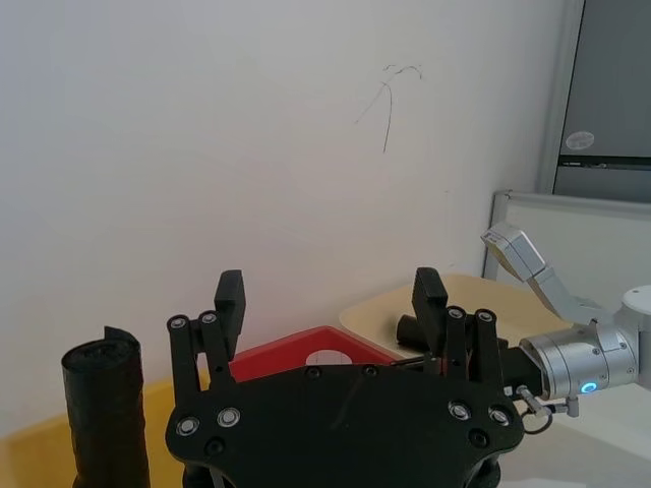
**Question:** Quick one: depth of the spot at [330, 81] (cm)? Round it. Write numbers in words.
**Answer:** fifty-seven centimetres

**Question:** I'd like the distance from the camera to the spot at [70, 259]. Measure in cm. Round it. Write numbers in words.
**Answer:** thirty-six centimetres

**Question:** Quick one: depth of the spot at [263, 366] (cm)? Round it. Write numbers in words.
**Answer:** fifty-three centimetres

**Question:** Which of the spot at [305, 278] and the spot at [191, 216] is at the front, depth-wise?
**Answer:** the spot at [191, 216]

**Question:** Depth reading at the spot at [281, 33] (cm)? Round it. Write numbers in words.
**Answer:** forty-nine centimetres

**Question:** How far away does the spot at [556, 126] sit from the point where this was shot (cm)? Round it. Write numbers in words.
**Answer:** one hundred fourteen centimetres

